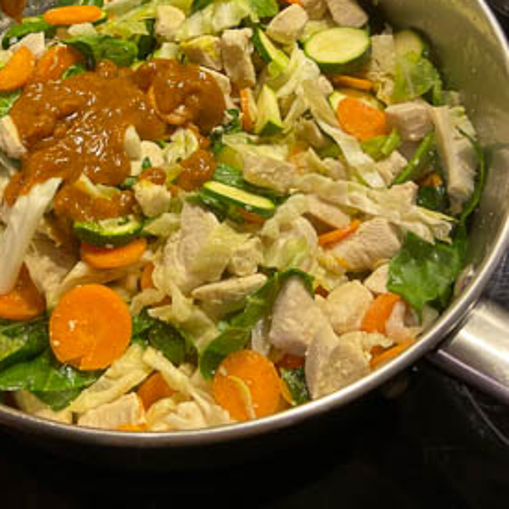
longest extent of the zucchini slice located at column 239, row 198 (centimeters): 3.2
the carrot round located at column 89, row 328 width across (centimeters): 3.4
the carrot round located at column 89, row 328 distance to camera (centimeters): 48.8
